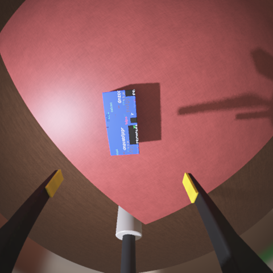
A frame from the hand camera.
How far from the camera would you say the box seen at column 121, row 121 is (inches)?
7.2 in
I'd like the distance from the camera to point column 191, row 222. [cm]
137.0 cm
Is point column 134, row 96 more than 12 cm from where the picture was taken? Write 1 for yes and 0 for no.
1
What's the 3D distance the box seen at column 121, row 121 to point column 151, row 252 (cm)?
277.7 cm
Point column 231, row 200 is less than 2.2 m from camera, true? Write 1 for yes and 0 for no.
1
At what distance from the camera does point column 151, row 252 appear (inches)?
69.3 in
